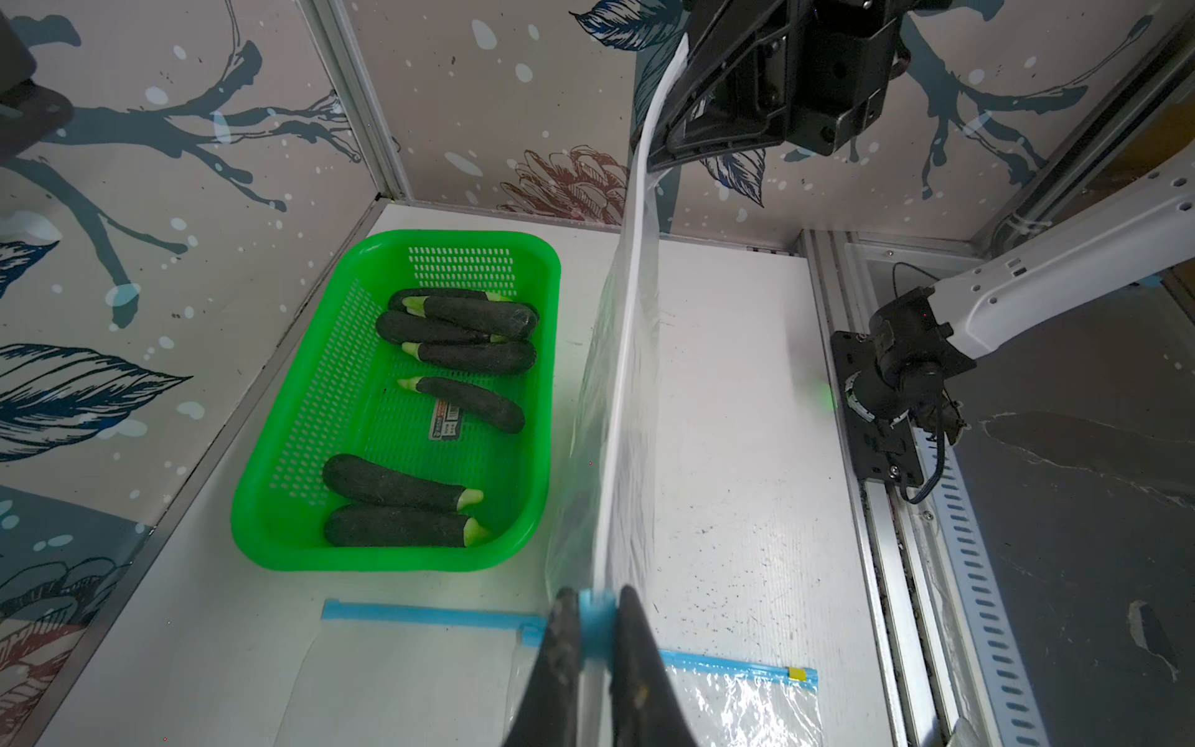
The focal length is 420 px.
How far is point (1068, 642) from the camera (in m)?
0.394
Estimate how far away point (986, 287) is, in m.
0.374
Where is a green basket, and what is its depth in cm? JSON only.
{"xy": [342, 408], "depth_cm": 46.7}
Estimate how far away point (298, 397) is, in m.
0.410
